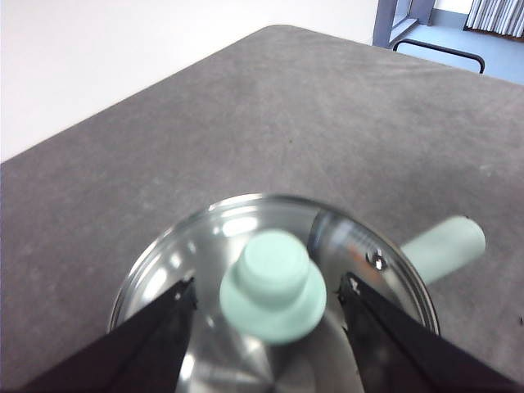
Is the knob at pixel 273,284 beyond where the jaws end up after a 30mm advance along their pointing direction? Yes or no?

No.

